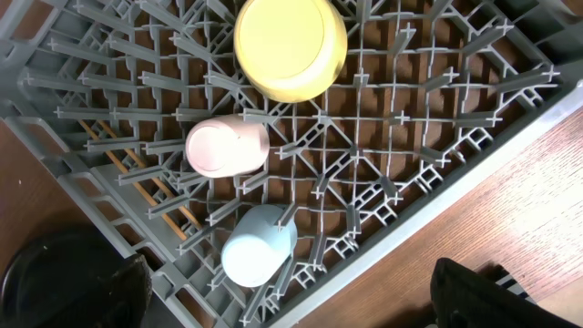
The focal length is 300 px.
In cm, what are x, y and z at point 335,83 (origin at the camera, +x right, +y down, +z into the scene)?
(5.6, -9.6, 35.5)

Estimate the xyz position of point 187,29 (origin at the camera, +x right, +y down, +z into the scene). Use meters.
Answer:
(-0.130, -0.171, 0.377)

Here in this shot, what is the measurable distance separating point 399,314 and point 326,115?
27.9cm

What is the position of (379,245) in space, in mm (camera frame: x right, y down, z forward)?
(108, 98, 353)

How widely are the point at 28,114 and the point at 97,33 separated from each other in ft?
0.451

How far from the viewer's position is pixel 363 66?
0.351m

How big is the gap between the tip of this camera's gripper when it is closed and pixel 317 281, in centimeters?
31.7

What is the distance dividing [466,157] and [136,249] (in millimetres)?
401

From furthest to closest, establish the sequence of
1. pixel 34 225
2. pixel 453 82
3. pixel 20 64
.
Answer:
pixel 34 225 > pixel 20 64 > pixel 453 82

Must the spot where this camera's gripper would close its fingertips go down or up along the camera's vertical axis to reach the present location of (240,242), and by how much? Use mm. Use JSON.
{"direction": "down", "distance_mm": 45}

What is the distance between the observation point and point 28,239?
1.624ft

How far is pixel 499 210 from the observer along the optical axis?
13.72 inches

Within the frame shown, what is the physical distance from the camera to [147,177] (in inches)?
15.24

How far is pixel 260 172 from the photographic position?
38.4 centimetres

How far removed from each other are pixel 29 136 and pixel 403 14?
1.487 ft

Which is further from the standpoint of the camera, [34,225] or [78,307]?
[34,225]

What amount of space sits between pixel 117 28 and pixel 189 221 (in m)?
0.267

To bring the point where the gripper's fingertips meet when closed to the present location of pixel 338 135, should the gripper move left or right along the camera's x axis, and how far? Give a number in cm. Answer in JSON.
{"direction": "right", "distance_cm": 6.1}

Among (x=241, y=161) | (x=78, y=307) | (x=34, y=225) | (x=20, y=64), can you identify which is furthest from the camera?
(x=34, y=225)

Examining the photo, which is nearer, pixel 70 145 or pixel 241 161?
pixel 241 161

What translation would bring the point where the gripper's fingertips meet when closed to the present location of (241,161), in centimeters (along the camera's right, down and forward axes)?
(-4.8, -3.6, 21.1)

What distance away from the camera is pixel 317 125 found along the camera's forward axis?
0.359m

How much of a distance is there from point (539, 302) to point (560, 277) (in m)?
0.038

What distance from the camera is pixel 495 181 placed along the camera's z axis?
1.131ft

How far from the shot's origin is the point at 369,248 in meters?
0.358

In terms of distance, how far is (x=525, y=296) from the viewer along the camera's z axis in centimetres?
34.0

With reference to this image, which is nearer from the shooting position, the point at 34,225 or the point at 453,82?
the point at 453,82
